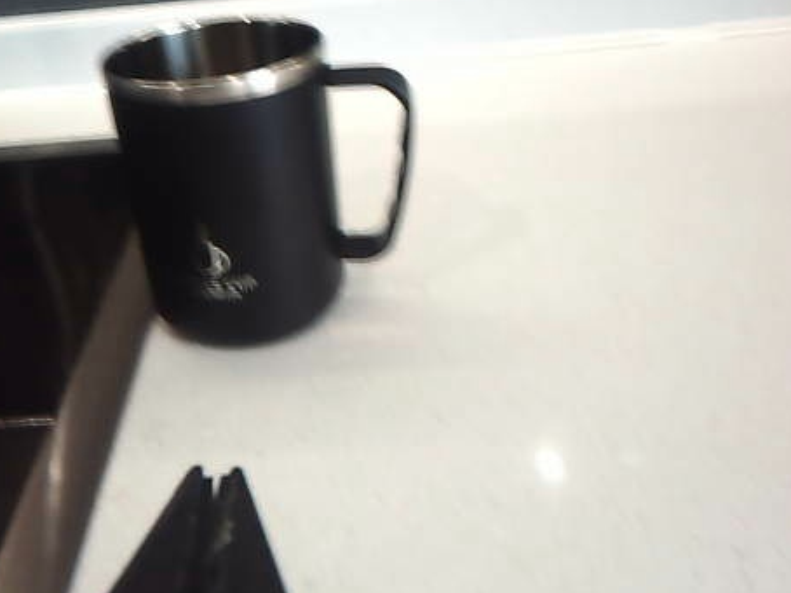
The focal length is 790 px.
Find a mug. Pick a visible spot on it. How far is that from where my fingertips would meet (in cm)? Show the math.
Where the fingertips would meet: at (219, 501), depth ≈ 9.6 cm
Mug: at (229, 180), depth ≈ 27.3 cm
Ahead = object depth - fingertip depth = 27.3 - 9.6 = 17.7 cm
Right of the fingertips ≈ -1.4 cm
Down from the fingertips ≈ -4.1 cm
Distance = sqrt(ahead^2 + right^2 + down^2) = sqrt(17.7^2 + (-1.4)^2 + (-4.1)^2) = 18.2 cm
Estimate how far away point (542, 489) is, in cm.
23.5
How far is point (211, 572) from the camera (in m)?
0.08
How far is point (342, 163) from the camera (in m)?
0.45
